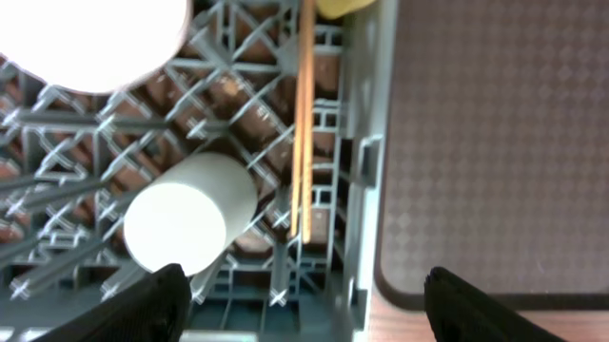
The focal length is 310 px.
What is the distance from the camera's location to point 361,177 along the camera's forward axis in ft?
0.661

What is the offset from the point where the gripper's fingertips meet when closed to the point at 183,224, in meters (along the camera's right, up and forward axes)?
(-0.069, 0.003, 0.080)

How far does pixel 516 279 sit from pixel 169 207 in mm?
332

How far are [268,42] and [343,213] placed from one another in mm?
153

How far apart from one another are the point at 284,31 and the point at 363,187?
0.492 feet

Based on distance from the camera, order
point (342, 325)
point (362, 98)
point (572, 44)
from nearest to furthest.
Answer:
point (362, 98) < point (342, 325) < point (572, 44)

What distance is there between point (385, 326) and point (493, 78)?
0.259m

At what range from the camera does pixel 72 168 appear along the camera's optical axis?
258 mm

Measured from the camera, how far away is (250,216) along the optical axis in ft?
0.798

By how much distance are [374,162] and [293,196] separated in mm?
93

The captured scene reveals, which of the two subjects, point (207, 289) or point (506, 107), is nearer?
point (207, 289)

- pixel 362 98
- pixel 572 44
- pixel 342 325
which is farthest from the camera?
pixel 572 44

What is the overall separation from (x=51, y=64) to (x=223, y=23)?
123 mm

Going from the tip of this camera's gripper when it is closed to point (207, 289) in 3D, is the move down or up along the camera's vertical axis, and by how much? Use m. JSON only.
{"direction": "down", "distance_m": 0.048}

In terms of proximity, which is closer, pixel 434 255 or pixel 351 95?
pixel 351 95

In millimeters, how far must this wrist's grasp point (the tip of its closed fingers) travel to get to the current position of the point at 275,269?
158

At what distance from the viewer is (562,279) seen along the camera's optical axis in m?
0.313

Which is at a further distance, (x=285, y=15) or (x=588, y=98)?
(x=588, y=98)

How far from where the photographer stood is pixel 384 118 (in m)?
0.182

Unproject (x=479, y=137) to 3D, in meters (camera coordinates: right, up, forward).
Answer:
(0.161, 0.032, 0.288)

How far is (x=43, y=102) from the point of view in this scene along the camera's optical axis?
0.819 ft

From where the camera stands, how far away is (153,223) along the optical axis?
0.570 ft

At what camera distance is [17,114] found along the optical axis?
7.13 inches

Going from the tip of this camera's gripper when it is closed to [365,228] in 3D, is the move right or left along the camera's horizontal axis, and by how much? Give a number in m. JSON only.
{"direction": "right", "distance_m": 0.038}

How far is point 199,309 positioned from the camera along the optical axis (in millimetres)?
266

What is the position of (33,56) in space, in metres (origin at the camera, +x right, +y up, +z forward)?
(-0.153, 0.065, 0.172)

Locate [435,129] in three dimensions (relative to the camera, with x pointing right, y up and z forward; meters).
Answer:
(0.118, 0.039, 0.284)
